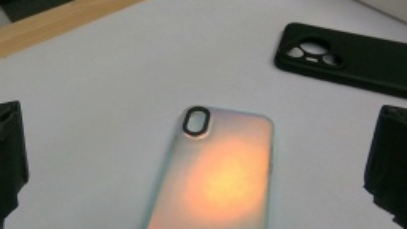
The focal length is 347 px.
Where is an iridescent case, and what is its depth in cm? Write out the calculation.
Location: (212, 199)
Edges: (156, 197), (267, 207)
Size in pixels = sqrt((267 - 156)**2 + (207 - 197)**2) = 111 px
Actual size ~ 7.5 cm
Distance = focal length * actual size / size in pixels = 347 * 7.5 / 111 = 23.4 cm
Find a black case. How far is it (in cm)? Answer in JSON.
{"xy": [374, 64], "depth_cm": 31.9}
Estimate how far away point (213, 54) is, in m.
0.352
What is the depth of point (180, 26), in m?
0.392
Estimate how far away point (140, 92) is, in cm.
31.6
